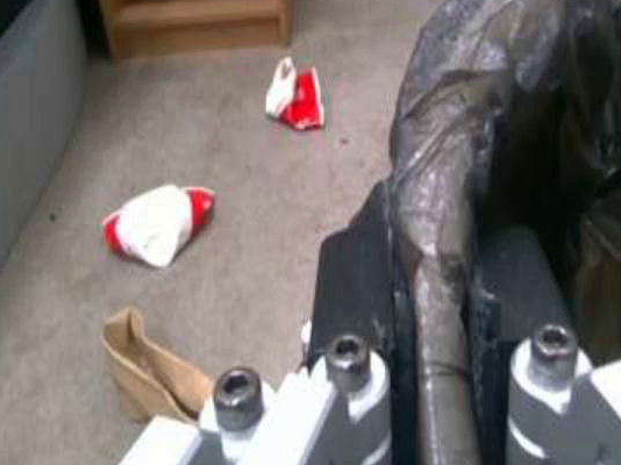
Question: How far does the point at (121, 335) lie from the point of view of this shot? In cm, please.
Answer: 72.6

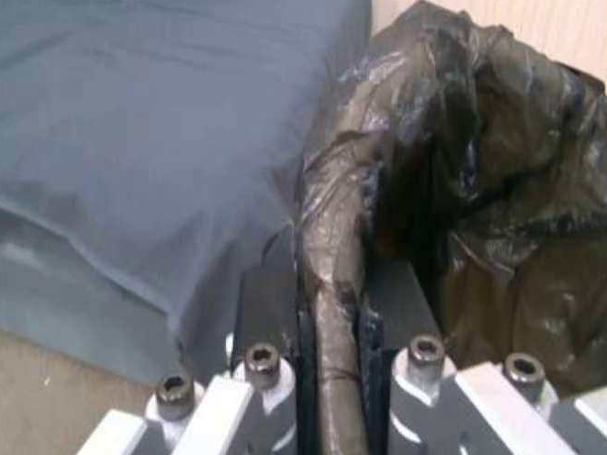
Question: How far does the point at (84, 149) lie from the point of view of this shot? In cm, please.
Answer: 47.1

